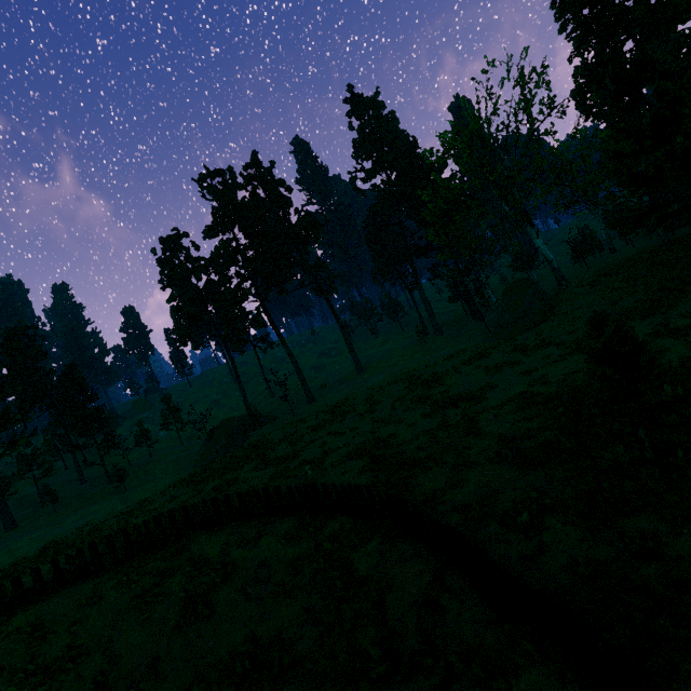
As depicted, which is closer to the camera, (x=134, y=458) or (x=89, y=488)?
(x=89, y=488)

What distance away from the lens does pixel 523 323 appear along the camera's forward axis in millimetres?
34031

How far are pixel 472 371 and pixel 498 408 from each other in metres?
10.2

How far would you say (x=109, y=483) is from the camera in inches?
1735

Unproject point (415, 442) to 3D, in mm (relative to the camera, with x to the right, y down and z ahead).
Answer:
(3537, 4908, 17547)

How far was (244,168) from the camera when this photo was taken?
167 ft

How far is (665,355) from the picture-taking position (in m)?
14.3

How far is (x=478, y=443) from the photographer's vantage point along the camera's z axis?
14109mm

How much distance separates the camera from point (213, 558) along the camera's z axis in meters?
13.1

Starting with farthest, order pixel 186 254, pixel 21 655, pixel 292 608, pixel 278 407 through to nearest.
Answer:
pixel 278 407 → pixel 186 254 → pixel 21 655 → pixel 292 608

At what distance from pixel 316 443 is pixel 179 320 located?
1194 inches

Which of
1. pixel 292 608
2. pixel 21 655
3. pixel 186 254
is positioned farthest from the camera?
pixel 186 254

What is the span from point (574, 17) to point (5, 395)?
2661 inches

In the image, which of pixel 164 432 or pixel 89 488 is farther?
pixel 164 432

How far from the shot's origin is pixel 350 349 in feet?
175

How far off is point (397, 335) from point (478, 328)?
23452mm

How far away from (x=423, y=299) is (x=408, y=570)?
53.8m

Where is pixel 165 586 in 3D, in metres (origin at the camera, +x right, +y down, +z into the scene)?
(-6.57, 8.82, 12.62)

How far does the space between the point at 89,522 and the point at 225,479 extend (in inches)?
732

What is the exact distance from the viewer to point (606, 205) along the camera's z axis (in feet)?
180

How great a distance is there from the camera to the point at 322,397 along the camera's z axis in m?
48.9

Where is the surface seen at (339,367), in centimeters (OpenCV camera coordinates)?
(-116, 431, 6725)

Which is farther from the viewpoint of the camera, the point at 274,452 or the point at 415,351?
the point at 415,351
